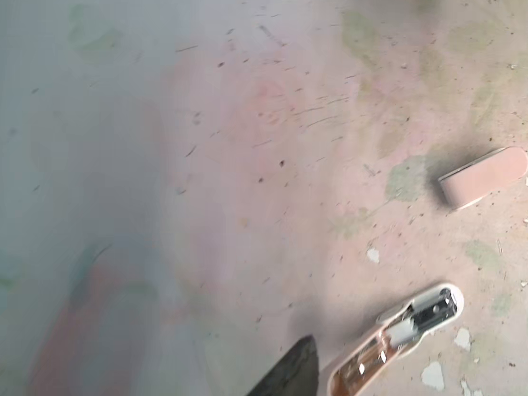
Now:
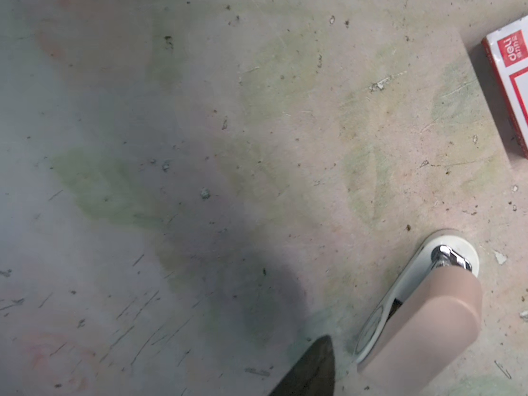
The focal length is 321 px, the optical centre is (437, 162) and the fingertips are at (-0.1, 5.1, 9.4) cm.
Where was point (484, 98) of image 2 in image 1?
out of view
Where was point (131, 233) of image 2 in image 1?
[356, 62]
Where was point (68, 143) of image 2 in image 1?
[357, 7]
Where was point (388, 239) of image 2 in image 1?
[477, 139]
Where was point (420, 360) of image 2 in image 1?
[487, 178]
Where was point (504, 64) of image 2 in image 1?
out of view
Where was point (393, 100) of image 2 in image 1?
[514, 76]
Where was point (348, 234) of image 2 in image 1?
[459, 125]
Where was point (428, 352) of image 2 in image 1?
[494, 174]
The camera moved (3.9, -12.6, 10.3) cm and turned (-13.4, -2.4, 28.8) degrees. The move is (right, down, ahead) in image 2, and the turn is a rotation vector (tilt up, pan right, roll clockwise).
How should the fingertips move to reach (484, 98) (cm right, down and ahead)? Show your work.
Match in image 1: out of view, so can't triangulate
Depth by eye ≈ 13.9 cm
Right of the camera ≈ 2.0 cm
Down from the camera ≈ -2.6 cm
From the fingertips = (right, down, depth) - fingertips = (2.0, -2.6, 13.9) - (-0.1, 5.1, 9.4) = (2.1, -7.7, 4.5) cm
Between the fingers? no
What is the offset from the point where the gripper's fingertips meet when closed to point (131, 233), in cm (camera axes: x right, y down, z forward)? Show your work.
Match in image 1: (356, 62)
Lens distortion: small, but non-square pixels can throw off triangulation
Depth by eye ≈ 14.6 cm
Right of the camera ≈ -13.9 cm
Down from the camera ≈ 2.9 cm
From the fingertips = (right, down, depth) - fingertips = (-13.9, 2.9, 14.6) - (-0.1, 5.1, 9.4) = (-13.8, -2.2, 5.2) cm
Between the fingers? no
